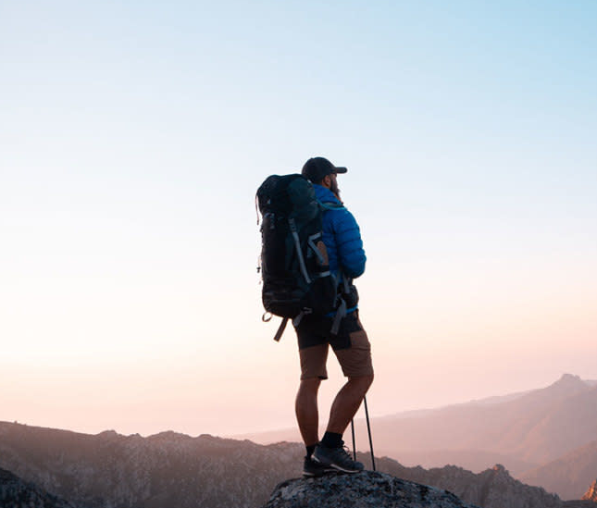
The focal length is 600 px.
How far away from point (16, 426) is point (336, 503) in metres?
60.2

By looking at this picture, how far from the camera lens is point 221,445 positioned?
6327 cm

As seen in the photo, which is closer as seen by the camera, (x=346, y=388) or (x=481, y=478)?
(x=346, y=388)

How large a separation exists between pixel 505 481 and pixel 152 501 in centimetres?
4263

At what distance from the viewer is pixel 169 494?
5651cm

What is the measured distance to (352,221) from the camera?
22.8 feet

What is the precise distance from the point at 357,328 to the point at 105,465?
191 ft

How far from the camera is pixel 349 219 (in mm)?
6945

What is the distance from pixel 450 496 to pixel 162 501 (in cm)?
5457

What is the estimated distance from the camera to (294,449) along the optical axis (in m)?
65.7

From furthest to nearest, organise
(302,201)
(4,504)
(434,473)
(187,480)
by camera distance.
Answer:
(434,473) → (187,480) → (4,504) → (302,201)

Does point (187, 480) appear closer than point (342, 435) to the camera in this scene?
No

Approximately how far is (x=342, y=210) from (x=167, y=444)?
61.1 metres

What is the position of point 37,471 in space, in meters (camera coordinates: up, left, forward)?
(-19.67, 23.50, 53.86)

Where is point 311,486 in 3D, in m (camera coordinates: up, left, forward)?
(-2.94, -0.17, 7.36)

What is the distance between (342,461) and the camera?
7289 mm

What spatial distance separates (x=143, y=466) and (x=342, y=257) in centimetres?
5916

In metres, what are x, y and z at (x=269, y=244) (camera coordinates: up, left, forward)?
(0.10, 0.32, 6.79)

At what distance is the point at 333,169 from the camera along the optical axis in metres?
7.58

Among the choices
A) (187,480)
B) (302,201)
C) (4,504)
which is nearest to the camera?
(302,201)

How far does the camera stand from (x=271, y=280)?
6755mm

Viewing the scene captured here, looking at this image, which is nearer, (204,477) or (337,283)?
(337,283)

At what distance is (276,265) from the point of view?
6729 millimetres
